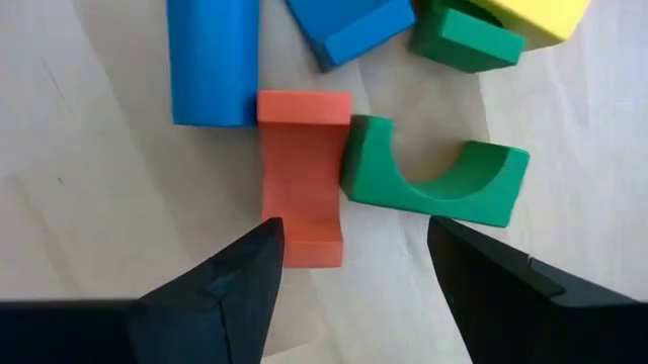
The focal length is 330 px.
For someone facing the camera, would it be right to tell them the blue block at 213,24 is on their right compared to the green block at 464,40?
yes

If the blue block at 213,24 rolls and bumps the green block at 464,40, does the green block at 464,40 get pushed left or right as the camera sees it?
right

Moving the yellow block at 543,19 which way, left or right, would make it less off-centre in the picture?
left

